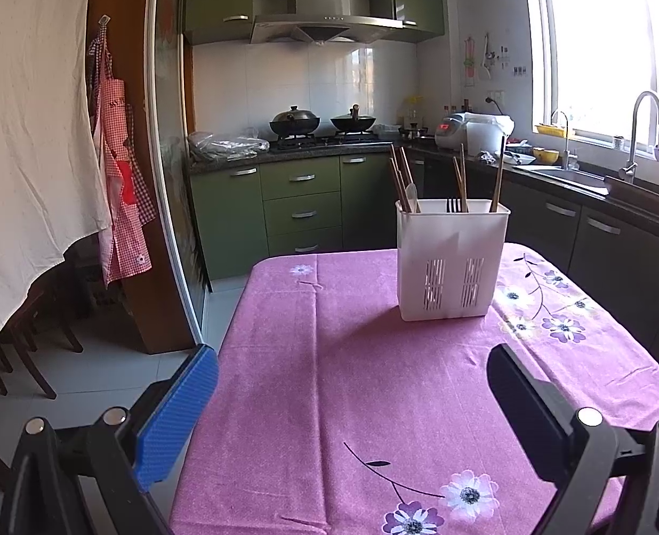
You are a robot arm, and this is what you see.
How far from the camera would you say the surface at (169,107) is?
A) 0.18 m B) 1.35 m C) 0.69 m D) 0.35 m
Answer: B) 1.35 m
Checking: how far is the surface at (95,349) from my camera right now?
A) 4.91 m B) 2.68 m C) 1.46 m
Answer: C) 1.46 m
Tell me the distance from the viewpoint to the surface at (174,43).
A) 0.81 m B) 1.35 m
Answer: B) 1.35 m
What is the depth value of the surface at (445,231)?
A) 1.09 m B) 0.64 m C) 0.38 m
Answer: C) 0.38 m
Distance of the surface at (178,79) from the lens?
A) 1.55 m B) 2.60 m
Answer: A) 1.55 m
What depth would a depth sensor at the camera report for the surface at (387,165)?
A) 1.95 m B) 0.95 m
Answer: A) 1.95 m
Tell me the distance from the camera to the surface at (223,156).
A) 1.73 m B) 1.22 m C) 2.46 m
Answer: A) 1.73 m
